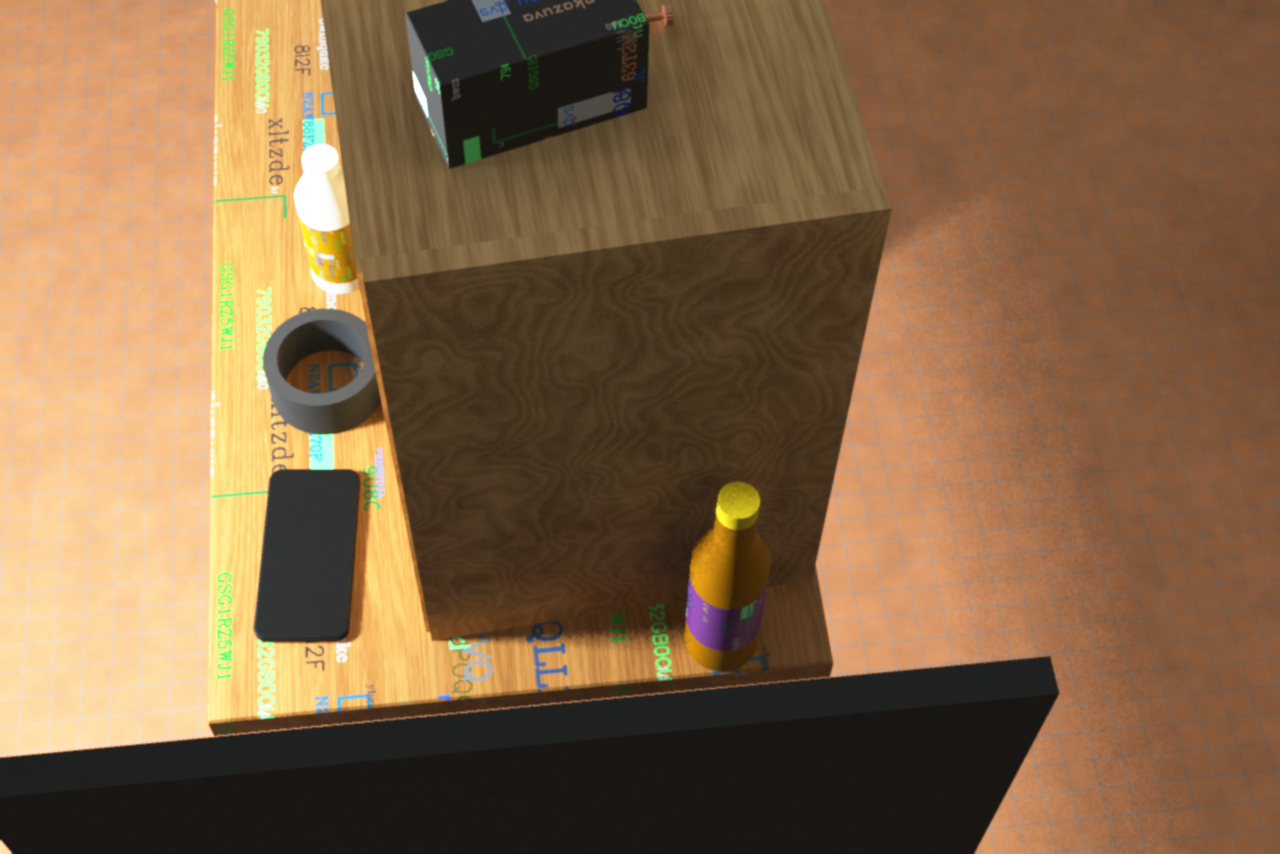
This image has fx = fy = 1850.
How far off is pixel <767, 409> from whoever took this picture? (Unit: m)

1.28 m

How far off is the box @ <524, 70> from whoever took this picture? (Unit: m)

1.07 m

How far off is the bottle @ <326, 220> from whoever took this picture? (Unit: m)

1.58 m

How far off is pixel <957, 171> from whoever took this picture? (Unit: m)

2.90 m

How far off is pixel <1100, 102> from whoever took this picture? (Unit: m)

2.98 m

